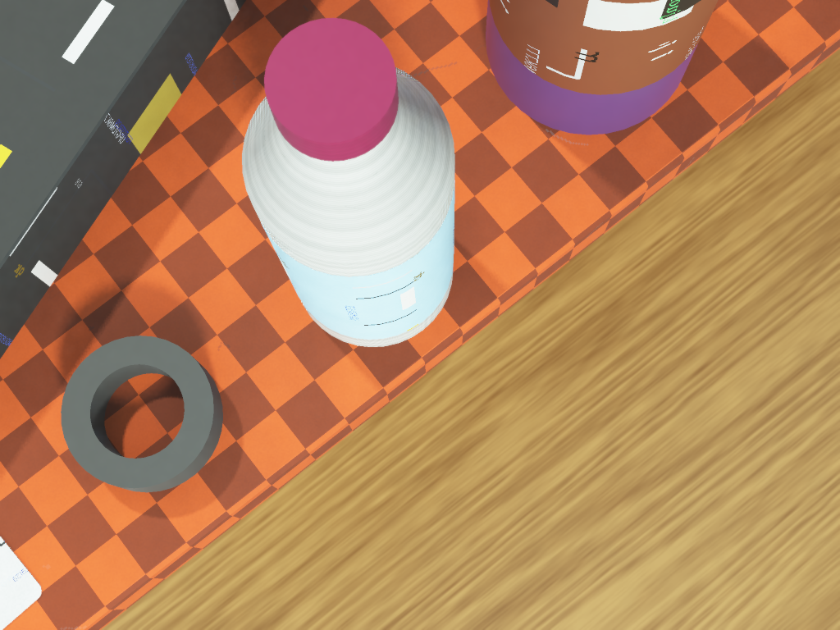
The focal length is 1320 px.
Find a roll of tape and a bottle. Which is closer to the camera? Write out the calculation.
Roll of tape: at (98, 393), depth ≈ 45.1 cm
Bottle: at (353, 183), depth ≈ 32.1 cm
Compare the depths: 32.1 < 45.1
Answer: bottle
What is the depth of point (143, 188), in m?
0.48
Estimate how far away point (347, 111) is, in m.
0.30
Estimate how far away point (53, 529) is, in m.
0.46
